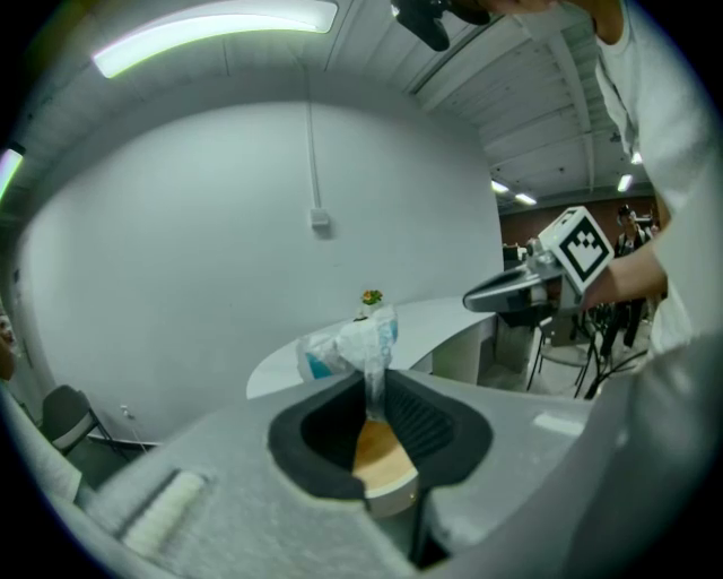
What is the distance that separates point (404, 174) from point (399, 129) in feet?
1.30

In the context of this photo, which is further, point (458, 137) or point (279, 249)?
point (458, 137)

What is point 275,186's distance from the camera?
0.73 metres

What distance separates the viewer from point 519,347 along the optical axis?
4.614 ft

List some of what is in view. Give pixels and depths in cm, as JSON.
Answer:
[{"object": "wad", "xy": [359, 338], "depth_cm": 10.3}]

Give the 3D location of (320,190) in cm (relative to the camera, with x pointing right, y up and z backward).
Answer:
(-25.5, 51.4, -82.4)

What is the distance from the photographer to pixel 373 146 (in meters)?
0.91

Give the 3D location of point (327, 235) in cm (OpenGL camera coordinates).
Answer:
(-21.7, 26.9, -86.7)

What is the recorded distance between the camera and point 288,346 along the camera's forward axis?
0.70 meters

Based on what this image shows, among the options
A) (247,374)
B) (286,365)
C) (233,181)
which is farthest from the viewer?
(247,374)

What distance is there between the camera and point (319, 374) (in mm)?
105

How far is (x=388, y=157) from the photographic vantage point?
962 mm

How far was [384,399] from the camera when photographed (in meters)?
0.10

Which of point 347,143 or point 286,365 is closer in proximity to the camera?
point 286,365

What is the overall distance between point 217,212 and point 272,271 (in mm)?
413

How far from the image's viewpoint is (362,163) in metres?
0.90

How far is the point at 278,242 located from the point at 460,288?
4.501ft

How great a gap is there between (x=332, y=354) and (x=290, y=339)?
2.820ft
